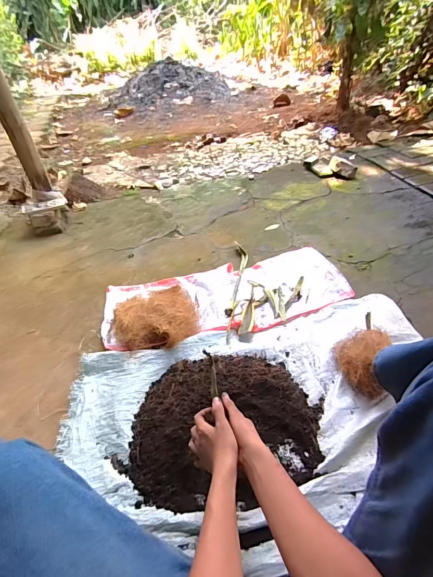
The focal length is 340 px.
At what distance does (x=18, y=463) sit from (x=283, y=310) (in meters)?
0.815

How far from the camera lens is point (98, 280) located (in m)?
1.277

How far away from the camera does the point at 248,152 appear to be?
7.573 ft

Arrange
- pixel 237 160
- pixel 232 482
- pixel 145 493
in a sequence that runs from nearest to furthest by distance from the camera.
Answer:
pixel 232 482, pixel 145 493, pixel 237 160

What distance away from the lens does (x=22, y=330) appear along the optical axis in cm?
110.0

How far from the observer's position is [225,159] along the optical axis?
2251mm

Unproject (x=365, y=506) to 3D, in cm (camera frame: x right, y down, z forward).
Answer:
(18.2, 26.5, 41.1)

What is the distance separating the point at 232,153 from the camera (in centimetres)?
232.1

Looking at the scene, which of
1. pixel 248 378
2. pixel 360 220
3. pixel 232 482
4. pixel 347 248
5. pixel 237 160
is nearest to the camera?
pixel 232 482

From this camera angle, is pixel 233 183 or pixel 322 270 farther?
pixel 233 183

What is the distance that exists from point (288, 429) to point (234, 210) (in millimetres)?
1128

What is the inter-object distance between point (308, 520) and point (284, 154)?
218.6cm

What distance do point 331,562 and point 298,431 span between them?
36.4 centimetres

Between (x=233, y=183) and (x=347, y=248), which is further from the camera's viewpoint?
(x=233, y=183)

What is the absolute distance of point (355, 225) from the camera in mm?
1438

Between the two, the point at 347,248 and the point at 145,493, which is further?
the point at 347,248

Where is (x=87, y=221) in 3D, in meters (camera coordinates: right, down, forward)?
(-0.630, -0.330, 1.688)

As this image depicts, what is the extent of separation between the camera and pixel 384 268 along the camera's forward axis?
1191 millimetres

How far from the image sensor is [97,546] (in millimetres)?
338

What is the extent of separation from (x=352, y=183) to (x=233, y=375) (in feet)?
4.567

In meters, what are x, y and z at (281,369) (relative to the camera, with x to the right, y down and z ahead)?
(0.169, 0.206, 0.869)

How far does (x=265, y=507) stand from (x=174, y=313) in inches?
22.56

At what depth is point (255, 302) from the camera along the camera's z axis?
3.475ft
